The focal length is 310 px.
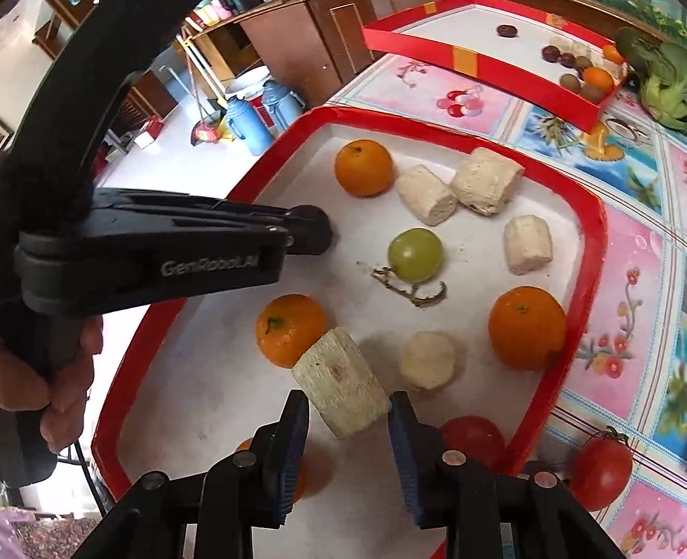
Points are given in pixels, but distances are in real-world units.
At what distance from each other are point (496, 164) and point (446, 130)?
0.04 metres

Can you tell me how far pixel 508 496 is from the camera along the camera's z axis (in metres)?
0.06

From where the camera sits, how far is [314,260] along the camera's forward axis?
0.598ft

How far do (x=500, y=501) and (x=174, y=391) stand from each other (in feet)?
0.62

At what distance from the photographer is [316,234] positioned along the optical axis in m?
0.16

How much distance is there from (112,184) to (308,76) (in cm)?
236.8

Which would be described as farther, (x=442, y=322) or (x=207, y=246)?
(x=442, y=322)

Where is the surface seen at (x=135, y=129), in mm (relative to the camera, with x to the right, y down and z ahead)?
(-2503, -1919, 2876)

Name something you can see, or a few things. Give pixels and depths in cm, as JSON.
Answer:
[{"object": "green grape", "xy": [415, 254], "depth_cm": 14.2}, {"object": "red-rimmed white tray", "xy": [587, 284], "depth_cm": 11.5}, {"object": "pale cut chunk", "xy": [343, 389], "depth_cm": 10.3}, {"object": "orange", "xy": [290, 330], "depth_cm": 13.5}]

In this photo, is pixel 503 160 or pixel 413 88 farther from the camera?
pixel 413 88

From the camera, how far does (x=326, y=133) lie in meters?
0.22

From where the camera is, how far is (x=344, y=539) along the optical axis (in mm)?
112

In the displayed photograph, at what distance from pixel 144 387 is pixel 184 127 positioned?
2844 mm

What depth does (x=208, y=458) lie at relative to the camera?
146 millimetres

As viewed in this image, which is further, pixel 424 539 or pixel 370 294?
pixel 370 294

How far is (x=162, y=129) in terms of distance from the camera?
2519 millimetres

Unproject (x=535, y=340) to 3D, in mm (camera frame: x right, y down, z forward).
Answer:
(76, 22, 105)

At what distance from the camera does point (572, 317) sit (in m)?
0.12
